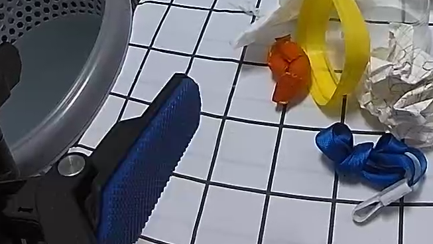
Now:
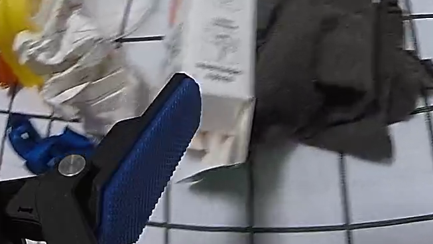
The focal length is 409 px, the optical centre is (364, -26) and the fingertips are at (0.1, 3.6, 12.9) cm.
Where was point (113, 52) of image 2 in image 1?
out of view
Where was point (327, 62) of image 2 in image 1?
out of view
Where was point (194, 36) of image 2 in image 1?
out of view
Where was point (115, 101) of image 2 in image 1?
out of view
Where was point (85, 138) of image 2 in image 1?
[403, 144]
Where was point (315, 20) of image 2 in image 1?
out of view
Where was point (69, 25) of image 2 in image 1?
[416, 56]
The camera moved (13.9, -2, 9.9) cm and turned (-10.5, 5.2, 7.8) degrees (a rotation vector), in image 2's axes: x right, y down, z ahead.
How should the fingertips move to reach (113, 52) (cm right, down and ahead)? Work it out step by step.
Match in image 1: out of view, so can't triangulate
Estimated depth ≈ 15.0 cm
Right of the camera ≈ -10.9 cm
Down from the camera ≈ 3.3 cm
Offset = (right, down, depth) - fingertips = (-10.9, 3.3, 15.0) - (0.1, 3.6, 12.9) = (-11.0, -0.3, 2.1) cm
Between the fingers? no
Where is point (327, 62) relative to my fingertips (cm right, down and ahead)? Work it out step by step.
Match in image 1: out of view, so can't triangulate
Estimated depth ≈ 14.1 cm
Right of the camera = (x - centre x) * depth / focal length = (327 - 364) * 14.1 / 409 = -1.3 cm
Down from the camera = (y - centre y) * depth / focal length = (62 - (-26)) * 14.1 / 409 = 3.0 cm
Offset = (right, down, depth) - fingertips = (-1.3, 3.0, 14.1) - (0.1, 3.6, 12.9) = (-1.4, -0.6, 1.2) cm
Between the fingers? maybe
